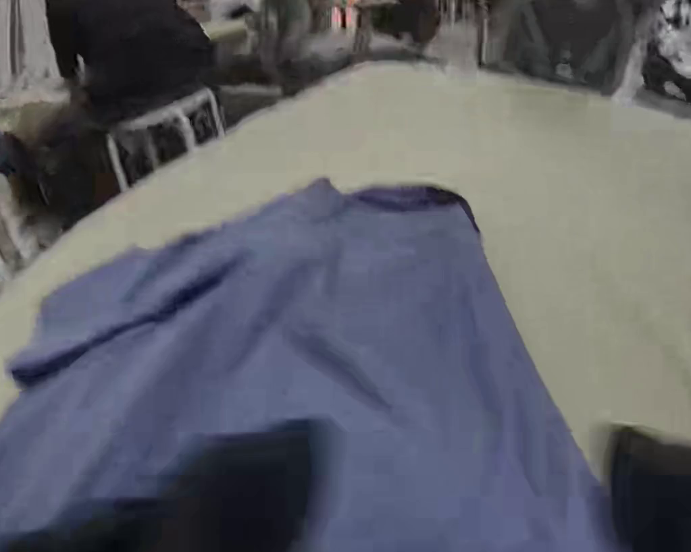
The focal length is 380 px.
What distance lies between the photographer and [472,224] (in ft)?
1.071

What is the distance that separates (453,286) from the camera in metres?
0.278

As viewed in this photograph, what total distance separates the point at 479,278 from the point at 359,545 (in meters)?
0.205

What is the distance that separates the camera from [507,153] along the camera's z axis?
478 mm

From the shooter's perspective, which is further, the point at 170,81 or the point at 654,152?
the point at 170,81

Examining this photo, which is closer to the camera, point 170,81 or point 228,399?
point 228,399

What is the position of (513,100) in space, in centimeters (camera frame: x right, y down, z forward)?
(31.3, -34.9, 64.9)

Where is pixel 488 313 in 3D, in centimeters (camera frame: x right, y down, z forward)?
(10.0, 2.7, 25.7)

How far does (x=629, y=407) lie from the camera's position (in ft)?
0.638

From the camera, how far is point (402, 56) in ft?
4.079

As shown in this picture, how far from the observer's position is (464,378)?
0.223 m

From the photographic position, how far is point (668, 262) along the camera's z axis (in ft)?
0.927

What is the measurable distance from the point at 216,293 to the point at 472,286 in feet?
0.617

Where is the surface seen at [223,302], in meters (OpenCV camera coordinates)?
(-0.087, 0.019, 0.268)

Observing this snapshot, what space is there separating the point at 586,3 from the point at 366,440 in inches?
40.94

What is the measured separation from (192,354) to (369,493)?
140 millimetres

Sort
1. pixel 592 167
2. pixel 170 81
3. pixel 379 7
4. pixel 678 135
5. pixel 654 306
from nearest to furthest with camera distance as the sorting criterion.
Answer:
pixel 654 306, pixel 592 167, pixel 678 135, pixel 170 81, pixel 379 7

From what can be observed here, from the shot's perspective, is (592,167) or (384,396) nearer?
(384,396)

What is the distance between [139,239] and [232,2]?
2294 millimetres

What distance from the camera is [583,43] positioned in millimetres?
803

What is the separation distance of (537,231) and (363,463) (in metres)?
0.278

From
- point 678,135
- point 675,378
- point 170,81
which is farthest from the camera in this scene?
point 170,81

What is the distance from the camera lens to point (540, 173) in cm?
43.2
